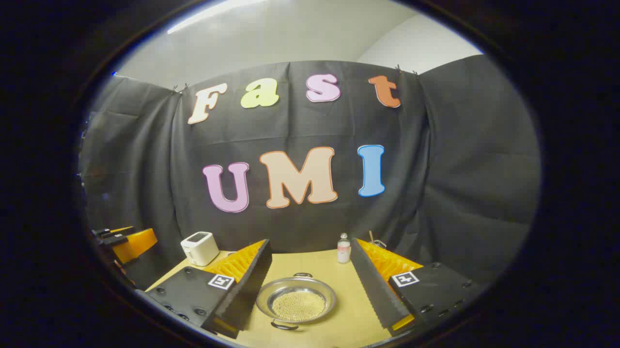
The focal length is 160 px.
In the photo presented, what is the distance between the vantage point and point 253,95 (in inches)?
28.71

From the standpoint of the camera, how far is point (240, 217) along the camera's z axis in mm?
754

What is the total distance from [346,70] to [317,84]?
0.258 meters

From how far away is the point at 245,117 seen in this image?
0.732 m

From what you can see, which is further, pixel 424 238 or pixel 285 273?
pixel 424 238

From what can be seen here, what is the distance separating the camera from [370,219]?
0.818m

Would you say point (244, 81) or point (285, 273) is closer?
point (285, 273)

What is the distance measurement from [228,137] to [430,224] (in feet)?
4.351

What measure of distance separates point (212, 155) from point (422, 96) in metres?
1.501

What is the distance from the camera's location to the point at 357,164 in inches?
31.16

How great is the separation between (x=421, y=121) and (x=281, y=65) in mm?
1009

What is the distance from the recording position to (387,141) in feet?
2.629

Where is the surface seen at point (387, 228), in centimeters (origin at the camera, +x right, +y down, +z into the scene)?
(47.4, 35.4, 83.0)

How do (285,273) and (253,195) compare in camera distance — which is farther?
(253,195)

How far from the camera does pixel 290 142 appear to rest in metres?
0.756

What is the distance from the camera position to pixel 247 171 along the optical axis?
746mm

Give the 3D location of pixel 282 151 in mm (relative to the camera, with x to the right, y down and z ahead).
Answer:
(-139, -152, 756)

